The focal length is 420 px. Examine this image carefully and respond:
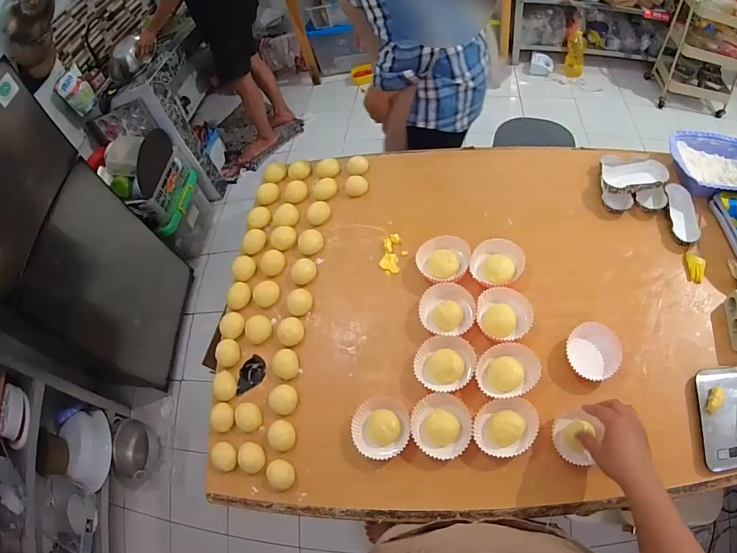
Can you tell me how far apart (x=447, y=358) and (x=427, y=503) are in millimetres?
228

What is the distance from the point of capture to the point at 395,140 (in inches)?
39.02

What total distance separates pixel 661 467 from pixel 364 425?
468 millimetres

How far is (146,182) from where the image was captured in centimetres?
149.1

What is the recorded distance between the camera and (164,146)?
60.75 inches

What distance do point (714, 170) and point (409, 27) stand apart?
0.734 metres

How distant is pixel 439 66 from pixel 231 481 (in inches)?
35.24

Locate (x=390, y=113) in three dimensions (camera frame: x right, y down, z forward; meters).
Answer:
(0.035, -0.387, 0.950)

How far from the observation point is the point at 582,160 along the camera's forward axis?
30.30 inches

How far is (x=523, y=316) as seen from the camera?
641mm

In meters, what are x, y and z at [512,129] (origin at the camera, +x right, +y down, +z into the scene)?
(0.431, -0.477, 1.217)

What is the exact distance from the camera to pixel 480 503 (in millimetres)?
532

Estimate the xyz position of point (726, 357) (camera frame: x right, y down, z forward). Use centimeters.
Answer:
(60.8, 12.9, 51.5)

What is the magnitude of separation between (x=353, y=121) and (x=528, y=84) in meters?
0.987

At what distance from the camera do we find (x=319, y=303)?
759mm

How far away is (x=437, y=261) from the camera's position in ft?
2.395

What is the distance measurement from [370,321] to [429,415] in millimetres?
199

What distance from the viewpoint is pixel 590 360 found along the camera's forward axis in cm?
57.3
